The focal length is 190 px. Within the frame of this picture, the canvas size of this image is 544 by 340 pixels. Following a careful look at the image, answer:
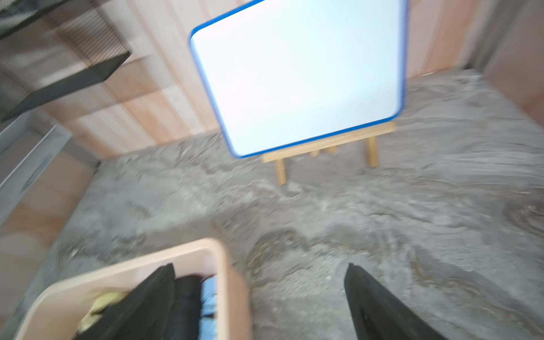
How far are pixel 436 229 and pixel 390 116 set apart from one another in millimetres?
177

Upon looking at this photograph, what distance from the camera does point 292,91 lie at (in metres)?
0.31

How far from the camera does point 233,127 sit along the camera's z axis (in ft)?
1.17

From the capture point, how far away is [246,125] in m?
0.35

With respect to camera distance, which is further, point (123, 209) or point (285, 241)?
point (123, 209)

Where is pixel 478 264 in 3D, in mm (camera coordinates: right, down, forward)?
(293, 122, 256)

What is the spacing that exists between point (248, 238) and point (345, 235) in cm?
17.8

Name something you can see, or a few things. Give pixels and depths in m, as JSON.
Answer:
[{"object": "whiteboard", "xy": [300, 79], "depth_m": 0.301}]

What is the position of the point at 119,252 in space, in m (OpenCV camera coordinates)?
(-0.346, 0.192, 0.464)

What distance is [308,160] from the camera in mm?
434

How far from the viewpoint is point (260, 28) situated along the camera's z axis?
27.8 cm

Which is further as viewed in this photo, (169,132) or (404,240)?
(169,132)

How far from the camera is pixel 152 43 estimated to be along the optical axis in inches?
17.93

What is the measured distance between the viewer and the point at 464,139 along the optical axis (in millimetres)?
352

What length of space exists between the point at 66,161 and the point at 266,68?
73.3 cm

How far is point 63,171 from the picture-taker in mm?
609

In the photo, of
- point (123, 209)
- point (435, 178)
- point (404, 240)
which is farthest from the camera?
point (123, 209)

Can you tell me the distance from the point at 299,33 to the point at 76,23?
51.5 centimetres
